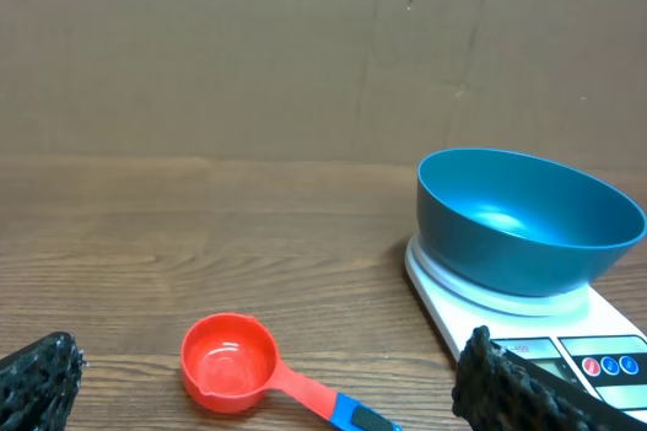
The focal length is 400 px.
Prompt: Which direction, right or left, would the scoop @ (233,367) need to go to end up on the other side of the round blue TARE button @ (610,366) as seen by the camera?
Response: Right.

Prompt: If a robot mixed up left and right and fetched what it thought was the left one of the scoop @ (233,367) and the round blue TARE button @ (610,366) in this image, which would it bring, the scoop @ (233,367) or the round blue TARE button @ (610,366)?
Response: The round blue TARE button.

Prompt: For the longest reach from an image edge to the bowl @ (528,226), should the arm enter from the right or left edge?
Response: Left.

